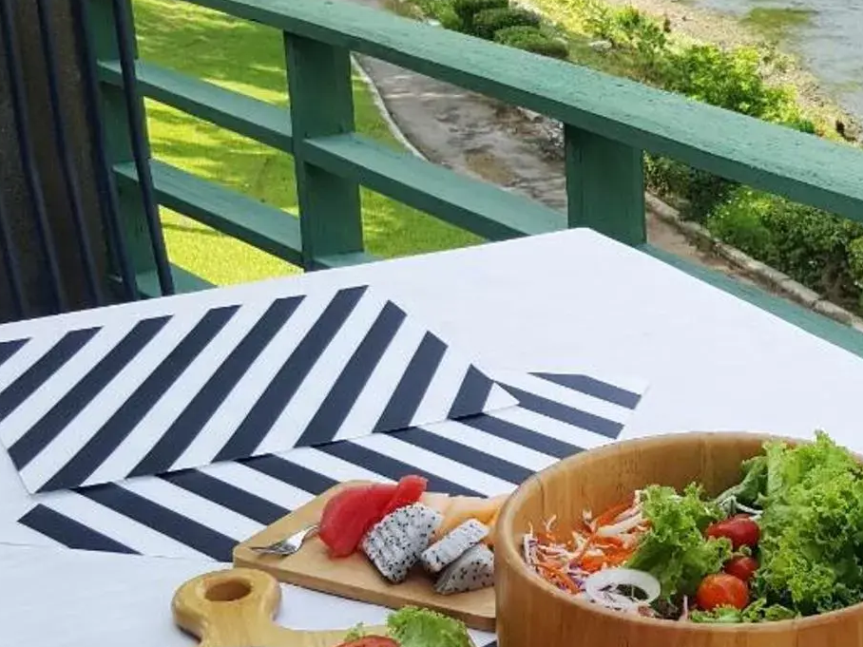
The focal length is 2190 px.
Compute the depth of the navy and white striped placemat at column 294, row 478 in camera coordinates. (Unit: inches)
about 61 in

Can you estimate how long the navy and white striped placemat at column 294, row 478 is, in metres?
about 0.45 m

